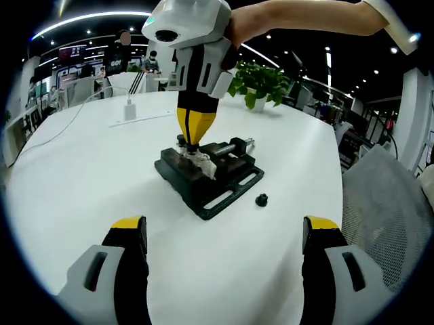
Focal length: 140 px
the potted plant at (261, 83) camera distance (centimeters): 65.7
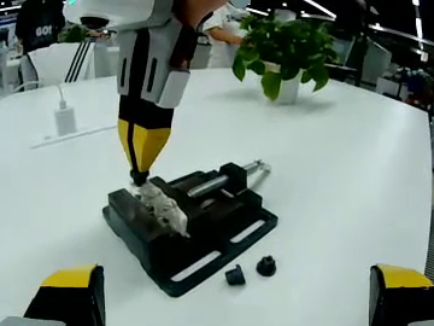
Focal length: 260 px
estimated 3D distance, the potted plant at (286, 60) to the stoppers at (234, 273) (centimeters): 66.4
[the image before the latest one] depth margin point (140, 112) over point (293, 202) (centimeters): 25.6
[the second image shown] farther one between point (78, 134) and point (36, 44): point (36, 44)
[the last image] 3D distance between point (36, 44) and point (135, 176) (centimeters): 232.1
